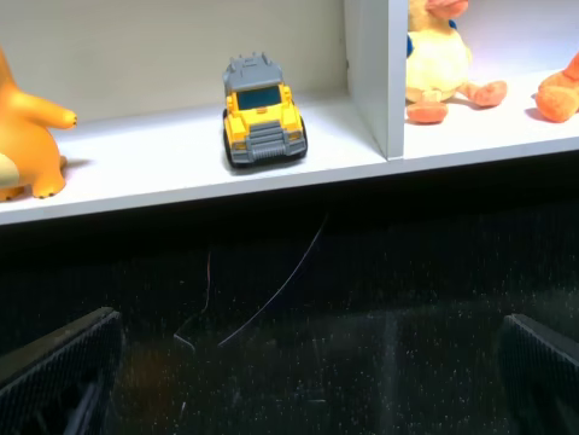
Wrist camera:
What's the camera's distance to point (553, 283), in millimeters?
309 millimeters

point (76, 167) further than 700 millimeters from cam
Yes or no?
no

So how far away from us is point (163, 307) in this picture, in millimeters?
332 millimeters

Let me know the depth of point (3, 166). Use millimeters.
286 millimeters

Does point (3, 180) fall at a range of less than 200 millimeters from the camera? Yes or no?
no

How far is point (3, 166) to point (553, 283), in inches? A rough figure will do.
17 inches

